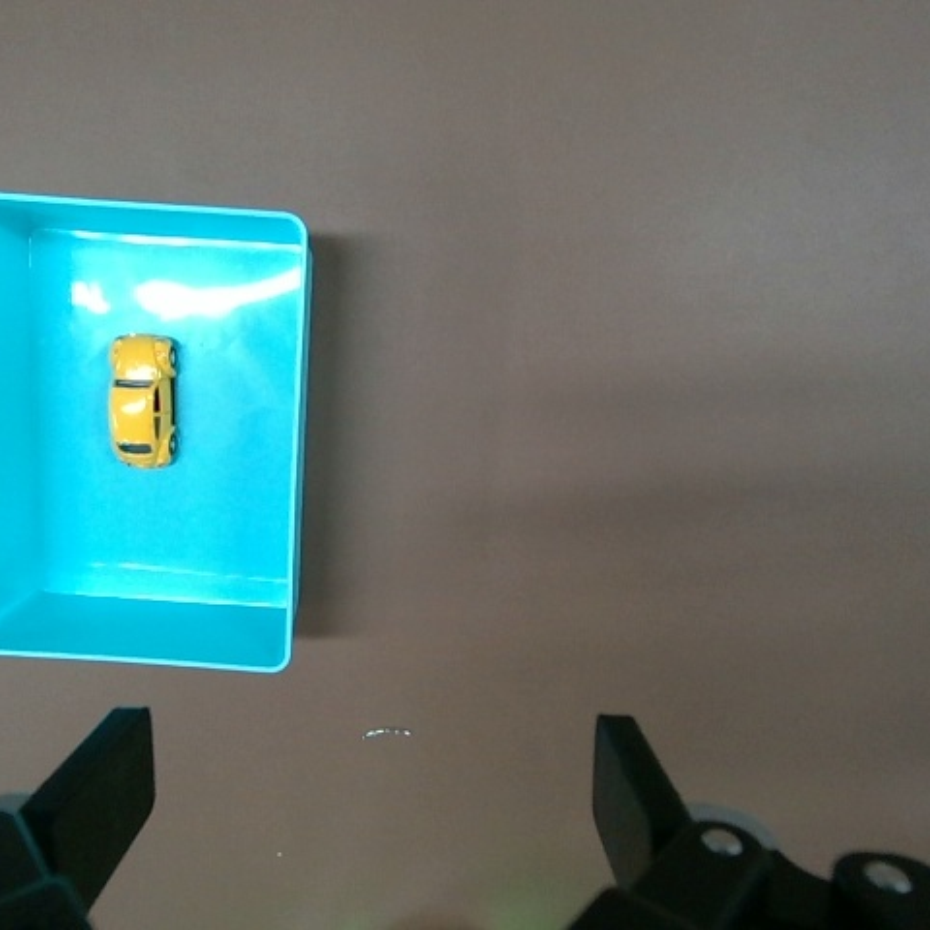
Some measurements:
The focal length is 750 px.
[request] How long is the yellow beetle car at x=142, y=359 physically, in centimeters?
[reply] I'd say 10.2 cm.
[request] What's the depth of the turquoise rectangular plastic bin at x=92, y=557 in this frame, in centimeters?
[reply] The turquoise rectangular plastic bin at x=92, y=557 sits about 63.3 cm away.
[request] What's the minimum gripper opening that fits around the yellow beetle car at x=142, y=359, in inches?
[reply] 1.8 in, roughly.
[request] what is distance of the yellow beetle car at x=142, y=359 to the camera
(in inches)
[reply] About 22.5 in from the camera.
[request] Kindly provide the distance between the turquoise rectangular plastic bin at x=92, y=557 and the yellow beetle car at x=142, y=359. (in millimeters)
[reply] Looks like 182 mm.
